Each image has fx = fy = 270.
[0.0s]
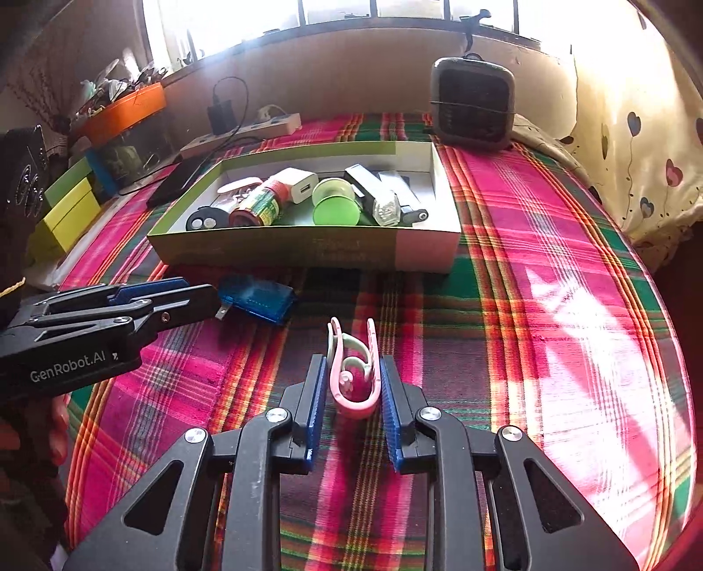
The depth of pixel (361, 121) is 42.0 cm.
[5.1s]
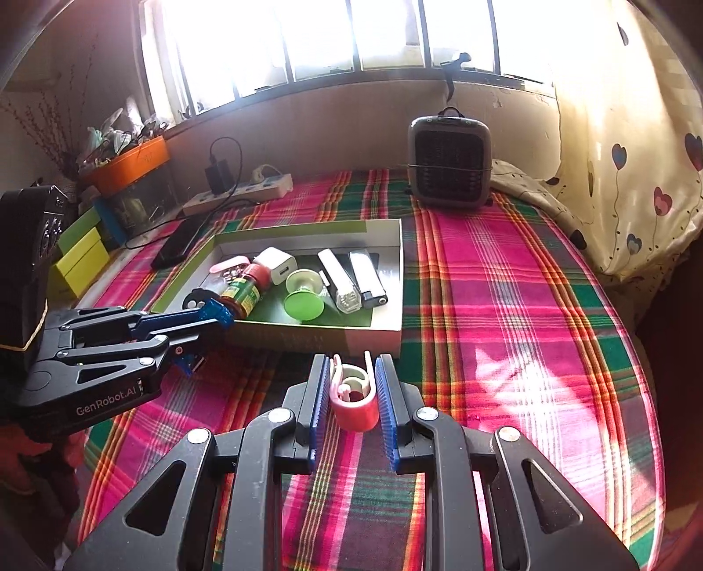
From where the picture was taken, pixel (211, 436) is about 6.5 cm away.
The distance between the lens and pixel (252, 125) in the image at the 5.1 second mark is 48.3 cm.
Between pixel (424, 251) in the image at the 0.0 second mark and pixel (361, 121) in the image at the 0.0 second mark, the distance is 39.4 cm.
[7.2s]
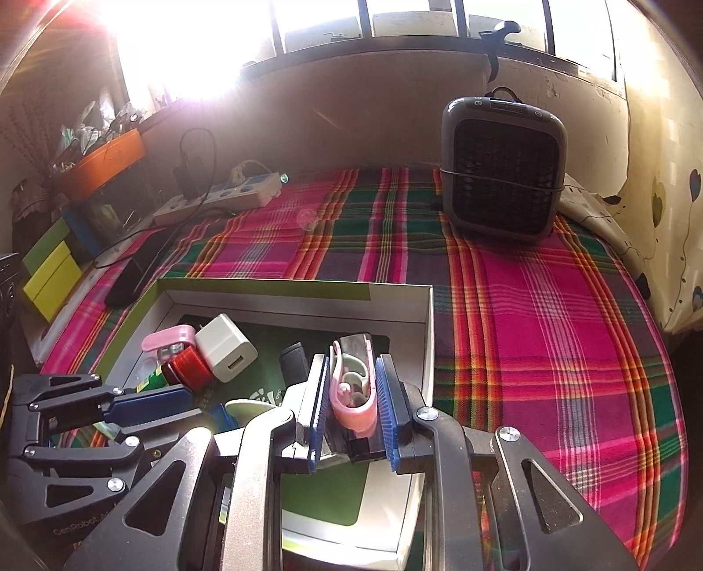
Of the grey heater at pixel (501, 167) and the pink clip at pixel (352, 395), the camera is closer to the pink clip.
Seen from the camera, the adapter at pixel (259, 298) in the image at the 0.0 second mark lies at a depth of 15.0 cm.
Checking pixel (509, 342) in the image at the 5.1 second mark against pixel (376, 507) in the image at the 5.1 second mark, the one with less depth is pixel (376, 507) in the image at the 5.1 second mark.
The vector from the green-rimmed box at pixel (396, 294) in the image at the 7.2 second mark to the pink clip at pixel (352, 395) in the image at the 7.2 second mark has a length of 6.7 cm.
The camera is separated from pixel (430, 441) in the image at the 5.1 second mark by 7.0 cm.
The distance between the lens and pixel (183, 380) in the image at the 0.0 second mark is 13.5 cm.
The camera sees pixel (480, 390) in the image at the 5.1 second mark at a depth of 16.3 cm.
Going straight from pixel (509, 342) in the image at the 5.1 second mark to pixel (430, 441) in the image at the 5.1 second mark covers 15.6 cm.
